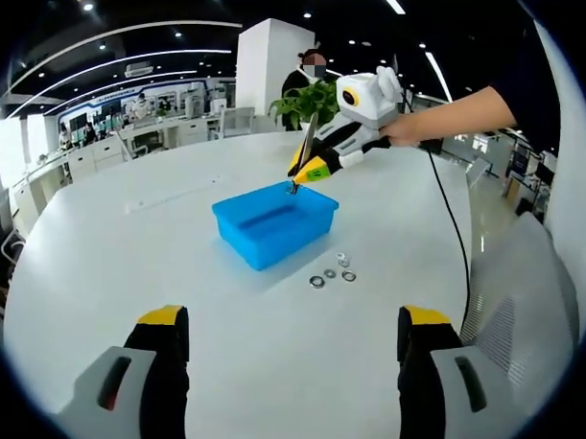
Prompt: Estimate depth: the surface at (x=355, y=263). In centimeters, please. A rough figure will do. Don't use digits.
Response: Twenty-eight centimetres

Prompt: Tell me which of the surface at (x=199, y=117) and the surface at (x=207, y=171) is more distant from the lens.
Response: The surface at (x=199, y=117)

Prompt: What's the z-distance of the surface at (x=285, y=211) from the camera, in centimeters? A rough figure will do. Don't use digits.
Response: Thirty-eight centimetres

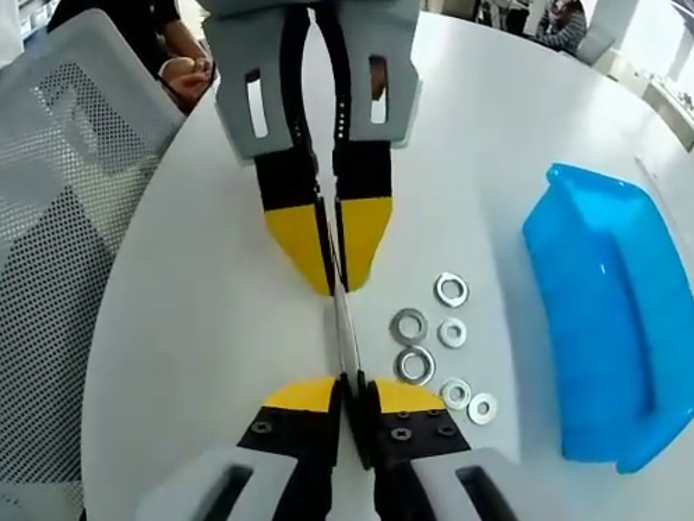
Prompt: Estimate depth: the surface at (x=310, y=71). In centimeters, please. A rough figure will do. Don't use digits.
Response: Twenty-seven centimetres

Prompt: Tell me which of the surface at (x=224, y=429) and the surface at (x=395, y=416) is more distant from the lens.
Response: The surface at (x=224, y=429)

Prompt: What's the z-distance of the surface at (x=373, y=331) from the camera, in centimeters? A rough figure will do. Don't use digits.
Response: Fourteen centimetres

